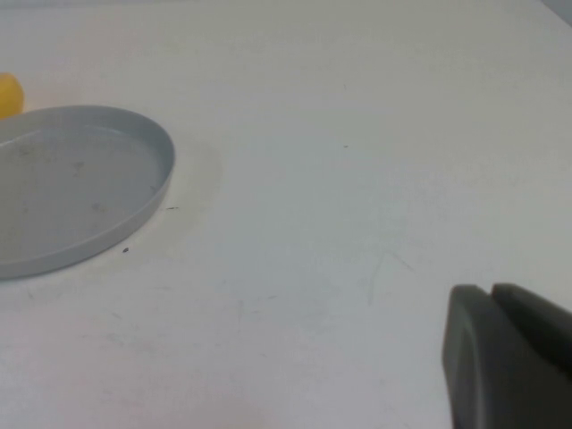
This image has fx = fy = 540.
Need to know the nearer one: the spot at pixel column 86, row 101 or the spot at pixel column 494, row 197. spot at pixel column 494, row 197
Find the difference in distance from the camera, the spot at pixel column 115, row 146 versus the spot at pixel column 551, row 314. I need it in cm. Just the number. 32.1
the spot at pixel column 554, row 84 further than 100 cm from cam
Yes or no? No
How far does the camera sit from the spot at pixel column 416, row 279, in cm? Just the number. 31.5
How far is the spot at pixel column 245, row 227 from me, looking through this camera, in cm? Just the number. 35.1
